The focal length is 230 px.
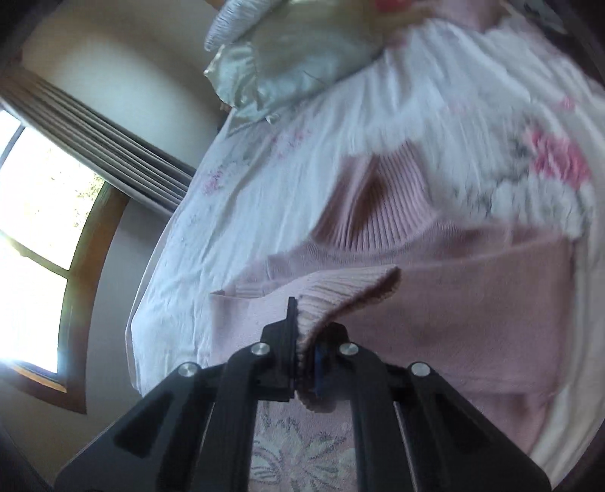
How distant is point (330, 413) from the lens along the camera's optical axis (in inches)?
9.05

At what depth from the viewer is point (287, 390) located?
67 millimetres

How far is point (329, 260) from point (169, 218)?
4.035 ft

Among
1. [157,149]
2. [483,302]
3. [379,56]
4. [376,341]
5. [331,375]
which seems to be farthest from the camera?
[157,149]

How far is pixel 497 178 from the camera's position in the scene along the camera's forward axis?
205 mm

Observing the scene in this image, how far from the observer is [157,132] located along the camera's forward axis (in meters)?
1.200

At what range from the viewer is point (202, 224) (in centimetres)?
60.1

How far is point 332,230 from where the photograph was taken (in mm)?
313

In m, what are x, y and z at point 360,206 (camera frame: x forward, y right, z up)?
(0.302, 0.077, 0.056)

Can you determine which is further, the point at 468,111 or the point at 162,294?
the point at 162,294

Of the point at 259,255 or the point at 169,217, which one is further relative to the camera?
the point at 169,217

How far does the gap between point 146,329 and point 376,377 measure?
2.389 feet

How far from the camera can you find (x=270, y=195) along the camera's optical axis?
0.473 m

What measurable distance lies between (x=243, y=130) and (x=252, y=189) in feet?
1.297

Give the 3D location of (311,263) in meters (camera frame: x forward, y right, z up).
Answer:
(0.326, 0.010, -0.022)

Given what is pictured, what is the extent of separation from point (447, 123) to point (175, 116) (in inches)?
69.67

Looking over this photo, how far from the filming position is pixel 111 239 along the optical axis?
1.013 metres

